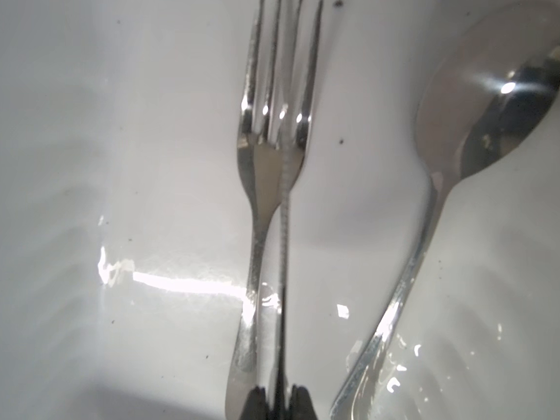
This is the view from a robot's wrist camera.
Operator: When a scanner sweeps this picture from top to bottom, does it reach the silver spoon at x=495, y=84 later than the long thin silver knife at x=285, y=242?
Robot: no
Operator: If you number the objects in this photo along a horizontal line so that the silver spoon at x=495, y=84 gets a larger number than the long thin silver knife at x=285, y=242, do you start counting from the right or left?
Robot: left
Operator: Which way should I push the long thin silver knife at x=285, y=242 to get it farther from the silver spoon at x=495, y=84: left or right, from the camera's view?
Robot: left
